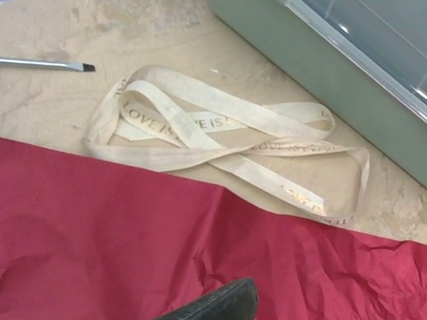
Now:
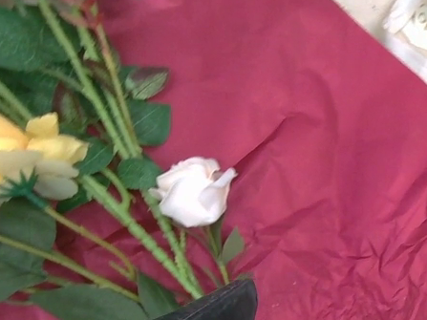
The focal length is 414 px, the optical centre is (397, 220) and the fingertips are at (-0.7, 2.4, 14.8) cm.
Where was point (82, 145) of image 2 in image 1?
out of view
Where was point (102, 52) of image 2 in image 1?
out of view
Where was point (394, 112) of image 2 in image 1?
[129, 210]
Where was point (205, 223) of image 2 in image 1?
out of view
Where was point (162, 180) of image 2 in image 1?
out of view
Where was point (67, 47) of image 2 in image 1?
out of view
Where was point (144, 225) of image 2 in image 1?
out of view
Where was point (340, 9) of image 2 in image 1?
[30, 144]
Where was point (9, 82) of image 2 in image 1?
out of view
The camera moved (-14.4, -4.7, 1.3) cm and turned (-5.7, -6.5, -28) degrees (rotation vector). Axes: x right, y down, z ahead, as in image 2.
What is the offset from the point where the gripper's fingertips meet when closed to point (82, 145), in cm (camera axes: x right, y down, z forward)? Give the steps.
In image 1: out of view, so can't triangulate
Estimated depth ≈ 21.6 cm
Right of the camera ≈ -16.7 cm
Down from the camera ≈ -4.0 cm
From the fingertips = (right, down, depth) - fingertips = (-16.7, -4.0, 21.6) - (-0.7, 2.4, 14.8) = (-16.0, -6.4, 6.8) cm
Between the fingers? no
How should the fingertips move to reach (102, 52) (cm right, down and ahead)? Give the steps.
In image 1: out of view, so can't triangulate
Estimated depth ≈ 24.1 cm
Right of the camera ≈ -17.5 cm
Down from the camera ≈ -10.0 cm
From the fingertips = (right, down, depth) - fingertips = (-17.5, -10.0, 24.1) - (-0.7, 2.4, 14.8) = (-16.8, -12.4, 9.3) cm
Between the fingers? no
